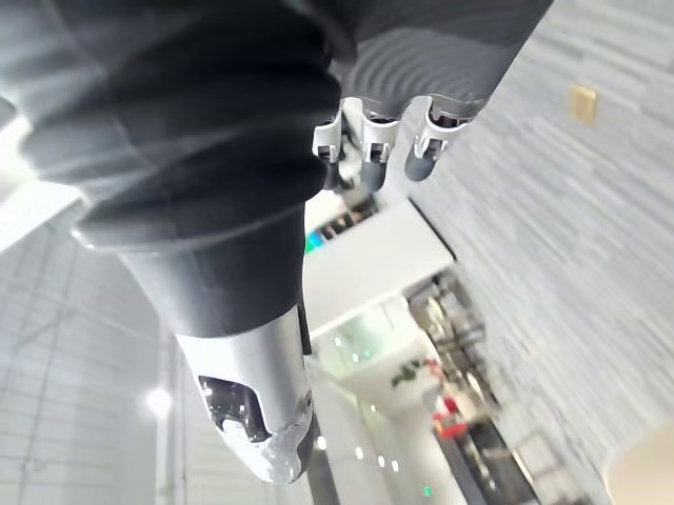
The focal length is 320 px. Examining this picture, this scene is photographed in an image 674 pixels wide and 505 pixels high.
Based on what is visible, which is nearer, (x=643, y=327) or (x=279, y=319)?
(x=279, y=319)

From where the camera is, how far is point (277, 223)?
0.210ft

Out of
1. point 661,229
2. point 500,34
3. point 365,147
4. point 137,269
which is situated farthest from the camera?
point 661,229

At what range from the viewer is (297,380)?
86 mm

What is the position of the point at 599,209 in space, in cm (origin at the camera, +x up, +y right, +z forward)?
(19.3, 96.8, 112.9)

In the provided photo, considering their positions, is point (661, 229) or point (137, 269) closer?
point (137, 269)

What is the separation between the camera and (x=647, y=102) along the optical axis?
2.549 ft

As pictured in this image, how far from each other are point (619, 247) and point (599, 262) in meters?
0.166

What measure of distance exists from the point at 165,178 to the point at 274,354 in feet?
0.156

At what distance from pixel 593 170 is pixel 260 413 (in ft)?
4.525

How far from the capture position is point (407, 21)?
7.3cm

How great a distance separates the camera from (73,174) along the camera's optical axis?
0.051m

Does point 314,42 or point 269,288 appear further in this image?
point 269,288

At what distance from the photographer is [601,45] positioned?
0.804m

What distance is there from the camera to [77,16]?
0.037 metres

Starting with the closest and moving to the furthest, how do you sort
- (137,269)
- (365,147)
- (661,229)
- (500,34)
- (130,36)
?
1. (130,36)
2. (137,269)
3. (500,34)
4. (365,147)
5. (661,229)

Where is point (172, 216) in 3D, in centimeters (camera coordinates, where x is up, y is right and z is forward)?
(0.8, -2.7, 5.5)

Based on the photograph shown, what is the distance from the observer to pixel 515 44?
83 mm

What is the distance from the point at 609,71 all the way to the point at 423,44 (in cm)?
112.0

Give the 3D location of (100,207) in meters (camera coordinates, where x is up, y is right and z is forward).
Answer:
(0.010, -0.040, 0.055)

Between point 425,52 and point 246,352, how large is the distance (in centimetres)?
9.9

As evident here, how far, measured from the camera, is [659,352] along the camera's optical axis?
1213 mm

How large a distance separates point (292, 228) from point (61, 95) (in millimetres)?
42
